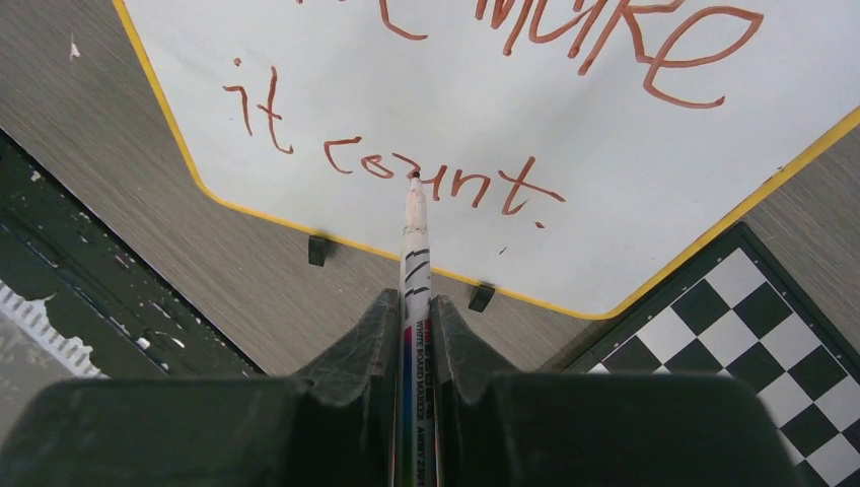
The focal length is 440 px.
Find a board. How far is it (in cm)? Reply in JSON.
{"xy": [601, 122], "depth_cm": 21.1}
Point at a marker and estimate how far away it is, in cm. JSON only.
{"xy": [416, 415], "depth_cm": 10.8}
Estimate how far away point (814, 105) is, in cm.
17.7
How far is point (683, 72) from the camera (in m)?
0.181
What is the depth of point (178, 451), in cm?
3.0
